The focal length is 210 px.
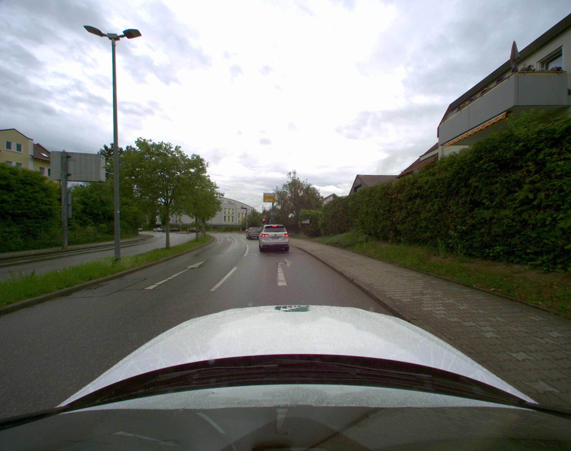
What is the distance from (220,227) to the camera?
7009 cm

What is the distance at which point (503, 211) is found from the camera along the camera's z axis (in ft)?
14.9

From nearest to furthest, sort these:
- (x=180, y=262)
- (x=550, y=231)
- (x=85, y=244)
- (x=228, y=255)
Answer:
1. (x=550, y=231)
2. (x=180, y=262)
3. (x=228, y=255)
4. (x=85, y=244)

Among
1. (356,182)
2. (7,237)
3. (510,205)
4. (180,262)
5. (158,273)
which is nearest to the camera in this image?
(510,205)

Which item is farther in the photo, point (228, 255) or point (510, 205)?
point (228, 255)

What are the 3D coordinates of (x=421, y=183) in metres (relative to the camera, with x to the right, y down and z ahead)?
(4.31, -1.30, 6.99)

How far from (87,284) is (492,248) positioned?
10.2 metres

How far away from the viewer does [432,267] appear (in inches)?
232

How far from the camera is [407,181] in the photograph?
7883mm

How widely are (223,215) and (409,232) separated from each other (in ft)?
245

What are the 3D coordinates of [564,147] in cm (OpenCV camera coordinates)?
(467, -129, 362)

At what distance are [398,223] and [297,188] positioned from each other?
23477 millimetres

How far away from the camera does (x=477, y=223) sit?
17.0 feet

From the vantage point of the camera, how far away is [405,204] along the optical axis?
7.86 meters

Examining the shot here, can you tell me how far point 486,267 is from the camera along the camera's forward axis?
190 inches

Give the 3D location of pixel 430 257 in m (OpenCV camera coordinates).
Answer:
(4.34, 1.00, 6.57)

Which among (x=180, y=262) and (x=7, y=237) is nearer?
(x=180, y=262)

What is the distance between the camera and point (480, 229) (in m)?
5.05

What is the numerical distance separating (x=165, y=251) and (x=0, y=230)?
11647mm

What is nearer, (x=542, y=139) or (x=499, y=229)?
(x=542, y=139)

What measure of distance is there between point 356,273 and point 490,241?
3212 mm

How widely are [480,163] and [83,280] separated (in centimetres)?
1056

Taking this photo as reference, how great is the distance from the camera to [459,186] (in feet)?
18.4
